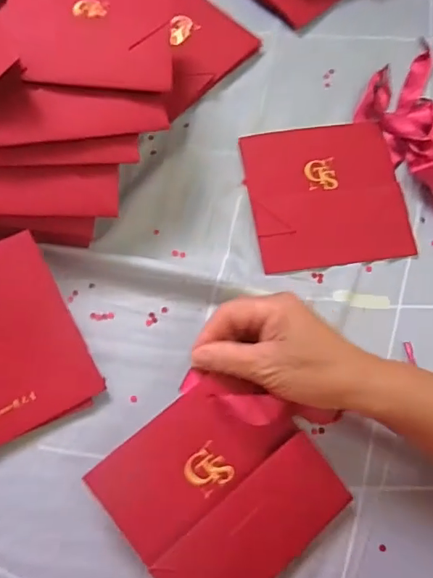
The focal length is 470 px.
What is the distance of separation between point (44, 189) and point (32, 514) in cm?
24.7

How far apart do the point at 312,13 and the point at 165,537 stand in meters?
0.530

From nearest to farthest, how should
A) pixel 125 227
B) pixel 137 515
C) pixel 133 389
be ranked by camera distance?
pixel 137 515 → pixel 133 389 → pixel 125 227

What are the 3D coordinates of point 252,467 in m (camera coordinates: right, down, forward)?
(0.025, 0.126, 0.332)

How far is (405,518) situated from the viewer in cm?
39.2

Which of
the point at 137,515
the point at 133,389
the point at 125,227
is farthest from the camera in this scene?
the point at 125,227

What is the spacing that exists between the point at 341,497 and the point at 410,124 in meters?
0.336

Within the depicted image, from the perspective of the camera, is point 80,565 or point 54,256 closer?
point 80,565

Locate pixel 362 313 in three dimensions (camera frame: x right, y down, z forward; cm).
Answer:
(12.7, 2.2, 42.0)

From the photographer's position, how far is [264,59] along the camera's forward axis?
50.4 centimetres

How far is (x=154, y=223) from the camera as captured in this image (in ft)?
1.400

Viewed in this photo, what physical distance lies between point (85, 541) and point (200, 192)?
0.998 feet

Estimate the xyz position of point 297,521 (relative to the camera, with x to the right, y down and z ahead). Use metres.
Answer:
(0.058, 0.168, 0.342)

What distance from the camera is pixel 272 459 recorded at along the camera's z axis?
0.335m

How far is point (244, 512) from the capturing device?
33.0 cm

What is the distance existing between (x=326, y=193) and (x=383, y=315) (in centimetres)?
12.3

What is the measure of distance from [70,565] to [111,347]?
0.532 ft

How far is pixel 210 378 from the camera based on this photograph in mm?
334

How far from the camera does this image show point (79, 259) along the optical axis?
0.406 metres

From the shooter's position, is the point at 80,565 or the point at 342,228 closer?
the point at 80,565

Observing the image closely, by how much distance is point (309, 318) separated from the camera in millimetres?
321

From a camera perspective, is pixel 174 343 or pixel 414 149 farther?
pixel 414 149

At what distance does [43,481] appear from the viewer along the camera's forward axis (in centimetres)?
34.7
